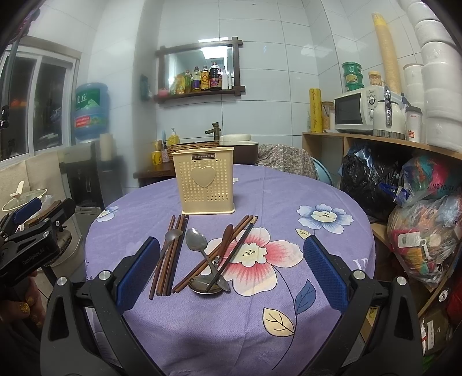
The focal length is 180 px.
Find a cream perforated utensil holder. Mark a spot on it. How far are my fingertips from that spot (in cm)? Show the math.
Where the fingertips would meet: at (233, 235), depth ≈ 12.9 cm
Cream perforated utensil holder: at (204, 171), depth ≈ 39.6 cm
Forward = object depth - fingertip depth = 39.6 - 12.9 = 26.7 cm
Right of the fingertips ≈ -6.2 cm
Down from the fingertips ≈ -7.0 cm
Straight-line distance = √(forward² + right² + down²) = √(26.7² + (-6.2)² + (-7.0)²) = 28.3 cm
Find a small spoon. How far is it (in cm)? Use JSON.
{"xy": [196, 242], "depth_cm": 29.9}
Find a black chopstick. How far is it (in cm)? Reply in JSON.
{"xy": [252, 222], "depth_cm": 37.1}
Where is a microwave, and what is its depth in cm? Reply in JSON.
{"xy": [355, 106], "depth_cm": 76.2}
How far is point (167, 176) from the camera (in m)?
1.07
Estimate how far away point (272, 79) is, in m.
1.29
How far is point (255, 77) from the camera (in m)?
1.29
